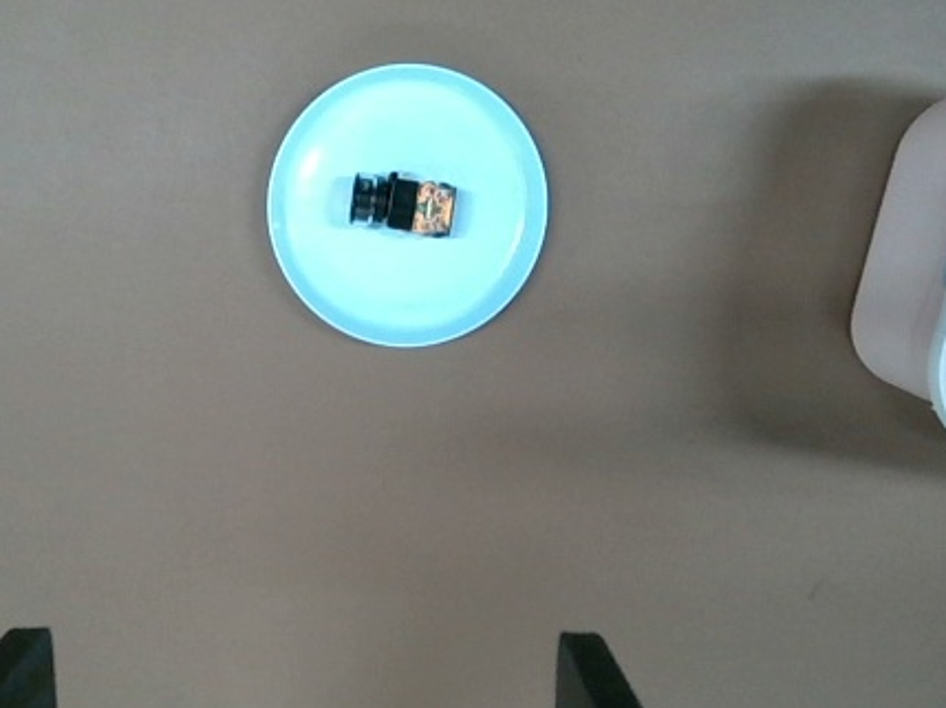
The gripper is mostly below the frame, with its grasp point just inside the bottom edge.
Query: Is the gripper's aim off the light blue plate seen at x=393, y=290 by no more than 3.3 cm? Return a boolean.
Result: false
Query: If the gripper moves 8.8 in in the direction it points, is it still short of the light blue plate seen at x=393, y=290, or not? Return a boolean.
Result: true
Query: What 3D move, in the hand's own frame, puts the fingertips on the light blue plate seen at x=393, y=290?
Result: right by 3.3 cm / up by 7.0 cm / forward by 43.6 cm
